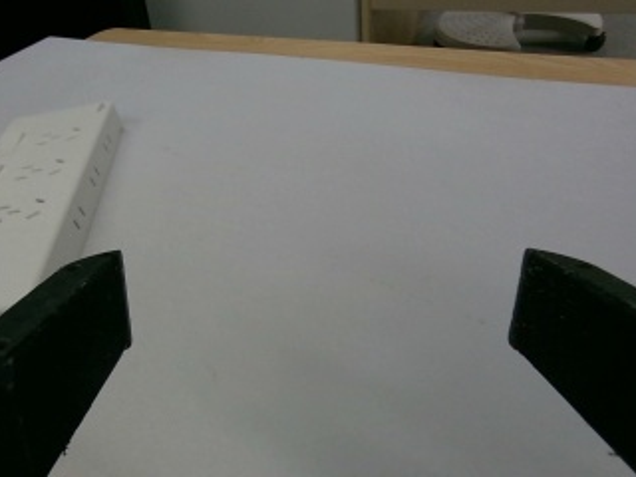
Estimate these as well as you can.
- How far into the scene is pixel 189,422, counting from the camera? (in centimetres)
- 16.9 cm
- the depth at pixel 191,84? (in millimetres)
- 408 mm
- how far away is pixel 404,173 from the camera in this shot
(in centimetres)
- 27.6 cm
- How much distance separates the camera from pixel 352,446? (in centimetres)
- 15.9 cm
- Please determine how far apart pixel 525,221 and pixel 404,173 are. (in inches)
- 2.9 in
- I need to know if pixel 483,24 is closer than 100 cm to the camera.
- Nope
